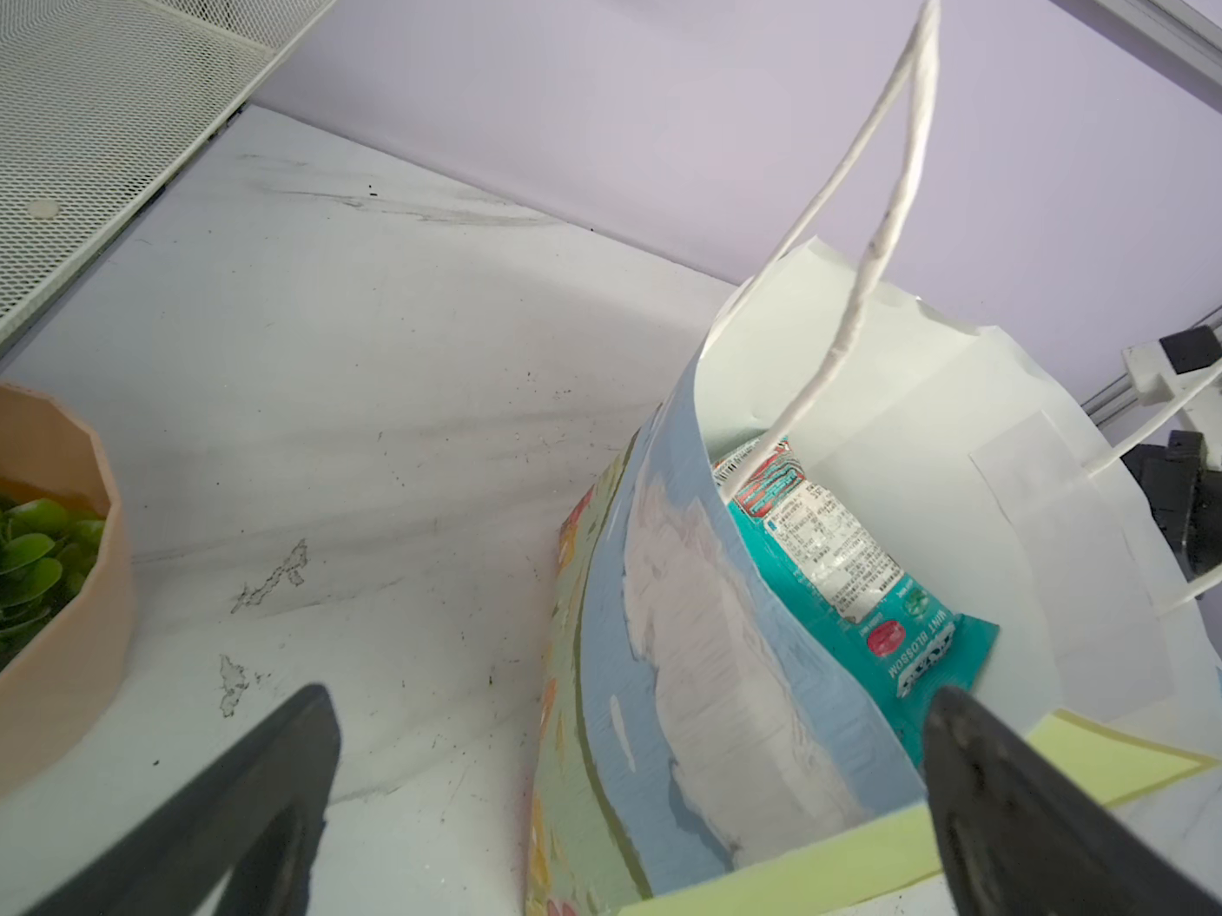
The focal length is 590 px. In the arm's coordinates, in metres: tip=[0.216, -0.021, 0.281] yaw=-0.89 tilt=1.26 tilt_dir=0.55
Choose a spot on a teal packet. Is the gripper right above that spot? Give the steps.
Teal packet: pixel (892, 635)
Going straight down, the gripper lands at: (413, 895)
Error right in the image ~ 0.165 m
Error up in the image ~ 0.076 m
Image right, in the arm's axes = (cos(yaw), sin(yaw)) = (cos(-0.89), sin(-0.89)) = (0.629, -0.777)
Image up, in the arm's axes = (-sin(yaw), cos(yaw)) = (0.777, 0.629)
Move = error right * image right + error up * image up = 0.165 * (0.629, -0.777) + 0.076 * (0.777, 0.629) = (0.163, -0.080) m
Target = tip + move = (0.216, -0.021) + (0.163, -0.080) = (0.379, -0.101) m
Length of the move = sqrt(0.163**2 + (-0.080)**2) = 0.182 m
Lined up (within 0.02 m)? 0.182 >= 0.02, so no
